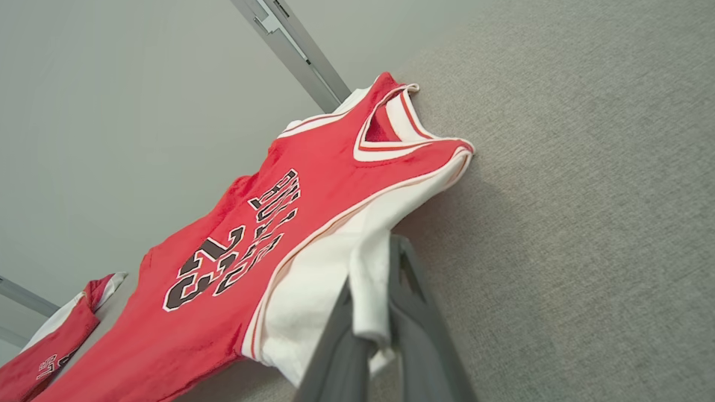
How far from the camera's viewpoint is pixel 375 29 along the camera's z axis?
27.42 inches

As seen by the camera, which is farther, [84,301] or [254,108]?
[254,108]

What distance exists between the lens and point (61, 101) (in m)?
0.695

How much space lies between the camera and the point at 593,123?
0.203 metres

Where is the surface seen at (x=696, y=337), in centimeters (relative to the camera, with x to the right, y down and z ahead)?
(12.2, 4.9, 12.1)

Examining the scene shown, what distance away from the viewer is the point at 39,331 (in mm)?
500

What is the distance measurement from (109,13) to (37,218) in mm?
504

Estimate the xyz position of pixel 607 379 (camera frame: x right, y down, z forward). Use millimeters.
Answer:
(94, 67, 129)

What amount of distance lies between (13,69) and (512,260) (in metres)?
0.872

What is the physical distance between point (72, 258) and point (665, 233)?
111.7 centimetres

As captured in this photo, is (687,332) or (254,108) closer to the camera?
(687,332)

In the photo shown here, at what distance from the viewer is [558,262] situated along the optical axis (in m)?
0.167

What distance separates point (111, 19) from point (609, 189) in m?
0.769

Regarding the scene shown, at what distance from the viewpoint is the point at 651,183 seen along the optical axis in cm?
16.4

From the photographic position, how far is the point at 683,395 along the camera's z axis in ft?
0.369

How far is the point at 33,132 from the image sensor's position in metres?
0.719

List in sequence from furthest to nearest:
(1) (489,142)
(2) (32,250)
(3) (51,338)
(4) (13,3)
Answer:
(2) (32,250)
(4) (13,3)
(3) (51,338)
(1) (489,142)

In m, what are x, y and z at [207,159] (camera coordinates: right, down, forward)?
(-0.318, -0.086, 0.794)

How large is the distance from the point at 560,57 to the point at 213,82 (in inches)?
24.63

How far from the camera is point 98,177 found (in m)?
0.788

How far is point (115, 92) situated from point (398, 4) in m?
0.548

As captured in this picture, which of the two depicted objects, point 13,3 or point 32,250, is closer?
point 13,3

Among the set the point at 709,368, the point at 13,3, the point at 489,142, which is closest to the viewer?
the point at 709,368
